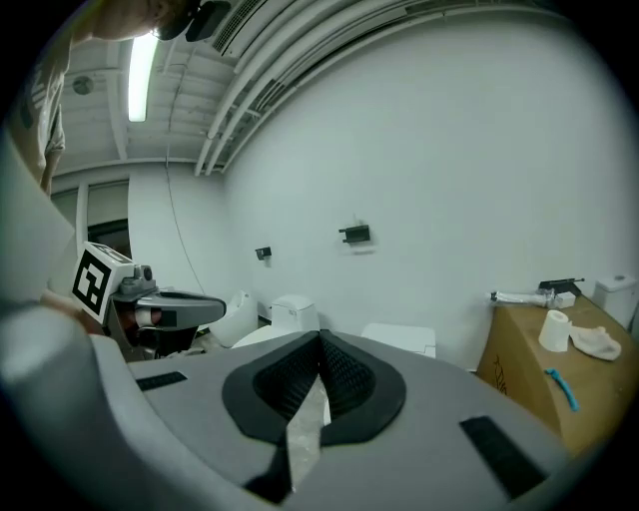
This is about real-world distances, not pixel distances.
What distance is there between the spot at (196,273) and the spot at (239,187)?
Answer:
1.409 metres
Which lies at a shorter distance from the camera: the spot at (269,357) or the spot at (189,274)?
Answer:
the spot at (269,357)
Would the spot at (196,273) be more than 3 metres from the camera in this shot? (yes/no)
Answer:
no
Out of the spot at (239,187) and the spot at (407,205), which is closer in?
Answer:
the spot at (407,205)
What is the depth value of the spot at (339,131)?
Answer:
0.873 metres
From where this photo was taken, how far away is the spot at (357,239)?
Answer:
0.954 metres
